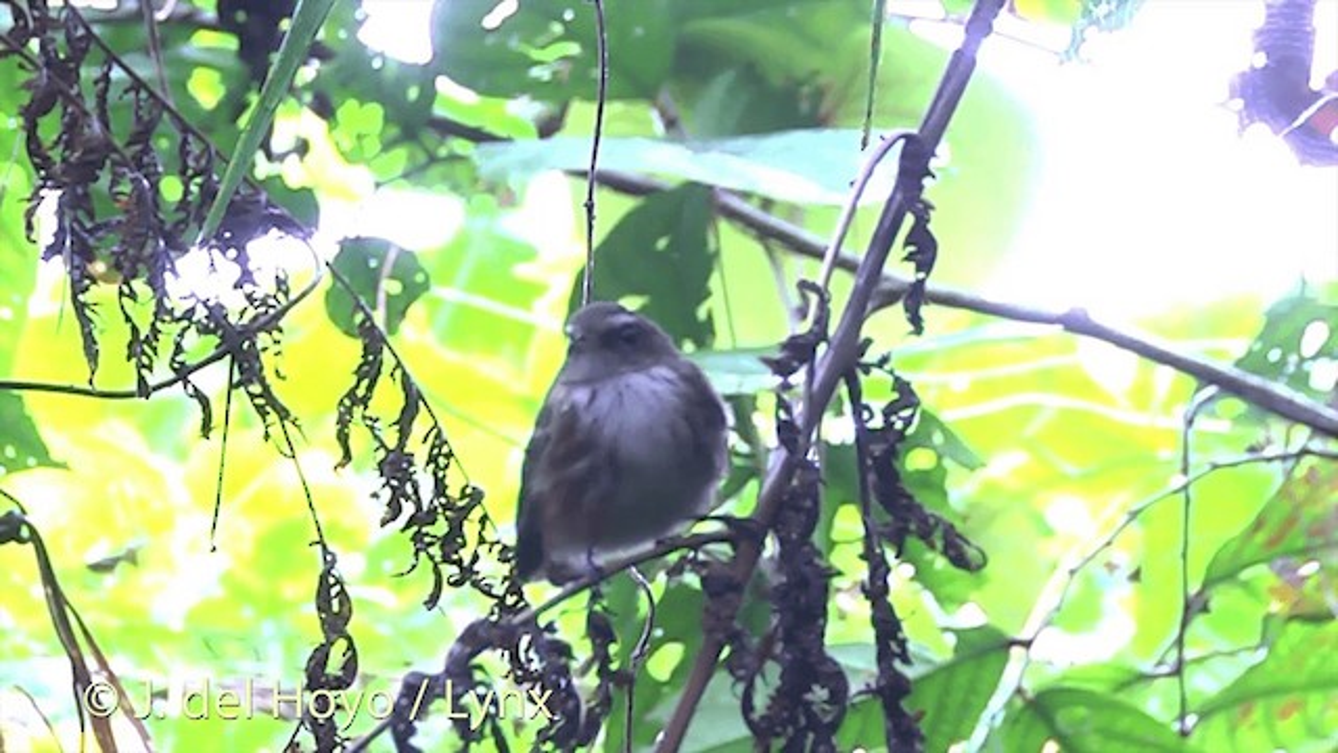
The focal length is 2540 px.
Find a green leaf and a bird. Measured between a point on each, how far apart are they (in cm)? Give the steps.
Green leaf: at (705, 162), depth ≈ 82.9 cm
Bird: at (617, 448), depth ≈ 78.8 cm
Difference in the image plane ≈ 9.6 cm
Depth difference = 82.9 - 78.8 = 4.1 cm
Straight-line distance = √(difference in the image plane² + depth difference²) = √(9.6² + 4.1²) = 10.4 cm
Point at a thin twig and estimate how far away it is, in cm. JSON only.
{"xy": [1184, 553], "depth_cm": 84.7}
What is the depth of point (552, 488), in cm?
77.8
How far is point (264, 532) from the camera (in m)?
1.049
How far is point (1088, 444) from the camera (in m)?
1.127
